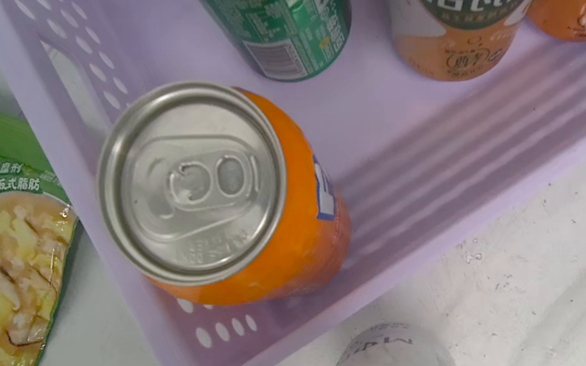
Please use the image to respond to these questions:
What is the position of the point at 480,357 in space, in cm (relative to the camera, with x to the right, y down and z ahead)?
(9.7, 8.4, 19.9)

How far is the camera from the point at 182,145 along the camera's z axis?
13.1 cm

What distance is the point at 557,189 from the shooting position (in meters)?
0.205

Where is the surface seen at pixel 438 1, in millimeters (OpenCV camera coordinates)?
(56, -63, 167)

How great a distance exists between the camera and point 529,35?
0.220m

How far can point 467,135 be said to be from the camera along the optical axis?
0.219 m

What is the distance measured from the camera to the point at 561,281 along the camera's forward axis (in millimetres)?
196

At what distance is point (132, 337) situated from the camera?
0.246 m

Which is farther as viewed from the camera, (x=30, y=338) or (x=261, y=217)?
(x=30, y=338)

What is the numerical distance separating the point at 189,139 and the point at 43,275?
0.175 meters

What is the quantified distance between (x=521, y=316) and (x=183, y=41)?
23.0 centimetres

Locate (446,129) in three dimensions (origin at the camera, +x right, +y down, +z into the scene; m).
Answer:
(0.081, -0.026, 0.222)

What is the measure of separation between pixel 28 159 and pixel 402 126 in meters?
0.204

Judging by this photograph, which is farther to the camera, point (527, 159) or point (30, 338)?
point (30, 338)

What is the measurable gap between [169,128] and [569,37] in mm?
194

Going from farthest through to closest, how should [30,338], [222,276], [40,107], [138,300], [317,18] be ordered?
1. [30,338]
2. [317,18]
3. [40,107]
4. [138,300]
5. [222,276]

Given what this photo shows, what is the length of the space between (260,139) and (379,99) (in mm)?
124

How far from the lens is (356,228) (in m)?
0.224

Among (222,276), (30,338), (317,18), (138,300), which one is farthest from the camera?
(30,338)

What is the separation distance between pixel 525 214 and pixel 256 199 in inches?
6.04

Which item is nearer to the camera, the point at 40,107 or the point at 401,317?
the point at 40,107

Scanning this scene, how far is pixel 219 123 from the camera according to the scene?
0.428ft

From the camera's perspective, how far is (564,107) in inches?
8.26
